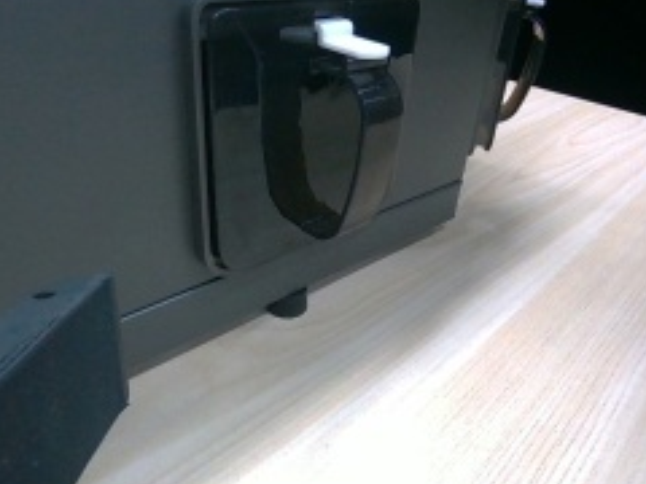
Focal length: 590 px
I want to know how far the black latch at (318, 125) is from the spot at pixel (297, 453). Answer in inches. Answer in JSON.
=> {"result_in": 3.7}
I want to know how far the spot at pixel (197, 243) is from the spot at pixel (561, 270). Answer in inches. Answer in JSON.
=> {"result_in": 6.8}
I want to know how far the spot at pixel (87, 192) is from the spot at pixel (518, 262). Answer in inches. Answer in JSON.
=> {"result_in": 7.6}
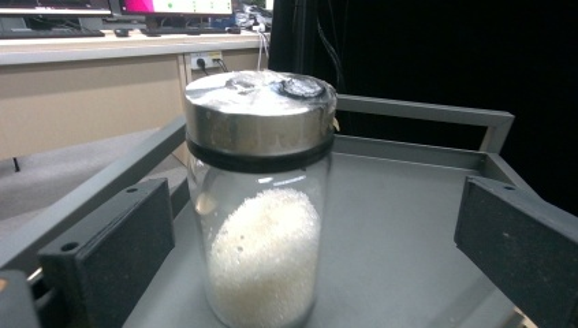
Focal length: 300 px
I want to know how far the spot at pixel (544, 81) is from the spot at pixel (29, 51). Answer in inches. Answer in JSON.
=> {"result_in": 62.0}
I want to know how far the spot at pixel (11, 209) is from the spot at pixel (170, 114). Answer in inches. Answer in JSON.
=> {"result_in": 30.8}
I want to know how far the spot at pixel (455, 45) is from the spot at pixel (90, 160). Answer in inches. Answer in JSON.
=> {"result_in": 71.6}
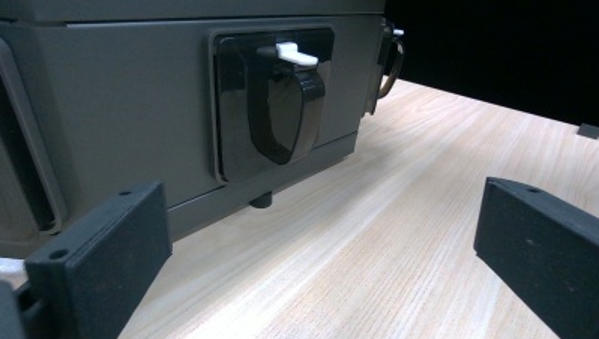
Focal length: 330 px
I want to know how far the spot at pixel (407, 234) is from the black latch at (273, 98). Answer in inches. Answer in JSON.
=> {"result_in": 4.9}
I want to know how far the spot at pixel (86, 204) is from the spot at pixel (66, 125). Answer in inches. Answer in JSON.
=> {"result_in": 1.4}
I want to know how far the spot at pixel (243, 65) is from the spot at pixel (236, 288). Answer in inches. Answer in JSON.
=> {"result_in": 4.3}
